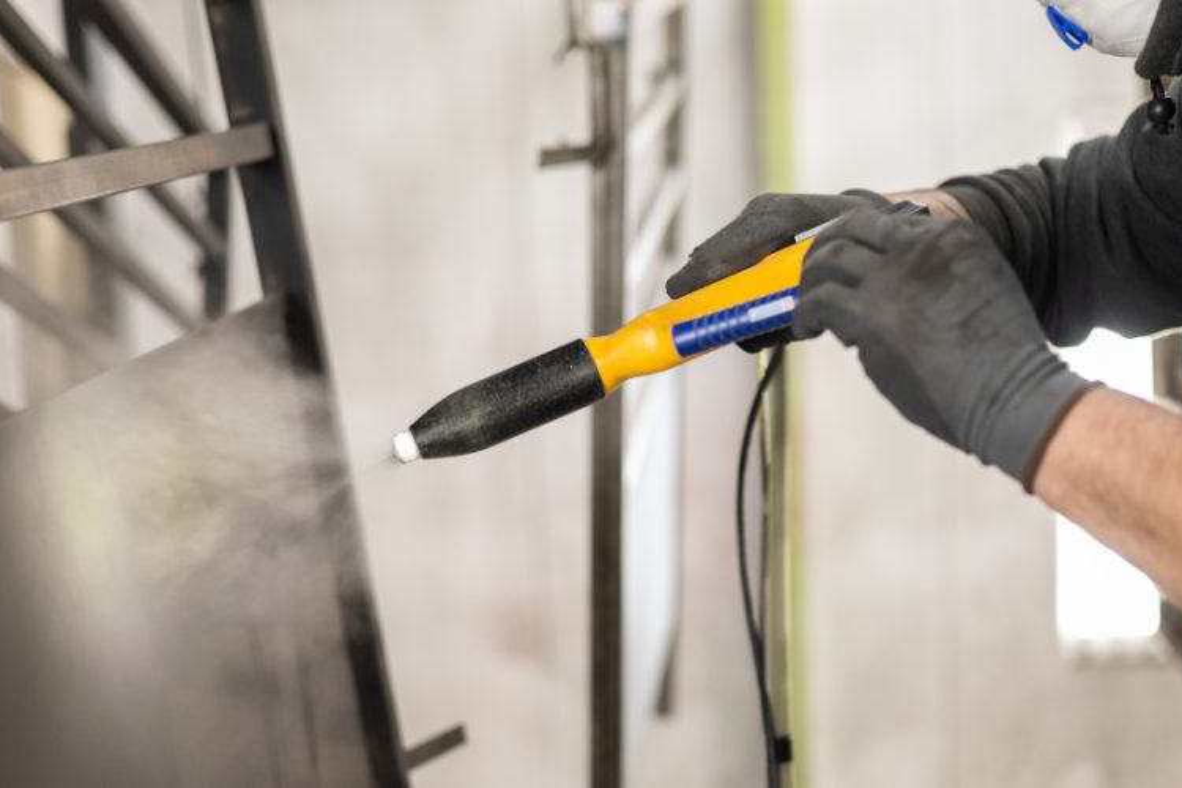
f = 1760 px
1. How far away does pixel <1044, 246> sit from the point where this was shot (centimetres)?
Around 124.9 centimetres.
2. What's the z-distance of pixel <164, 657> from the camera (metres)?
1.037 metres from the camera.
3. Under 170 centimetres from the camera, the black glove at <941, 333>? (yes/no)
yes
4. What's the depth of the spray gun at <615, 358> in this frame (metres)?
1.064 metres.
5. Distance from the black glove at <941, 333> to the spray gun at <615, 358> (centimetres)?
Best guess: 22.1 centimetres.
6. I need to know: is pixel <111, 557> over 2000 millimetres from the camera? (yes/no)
no
